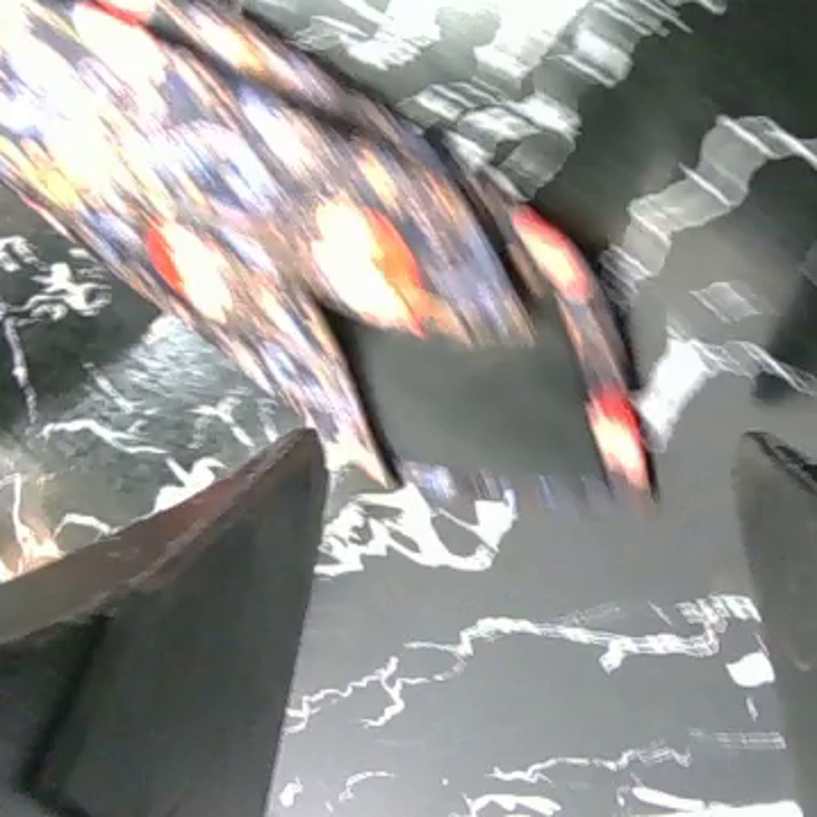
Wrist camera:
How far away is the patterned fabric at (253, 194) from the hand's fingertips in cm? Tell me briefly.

The straight-line distance between the gripper tips and the patterned fabric at (253, 194) is 7.2 cm.

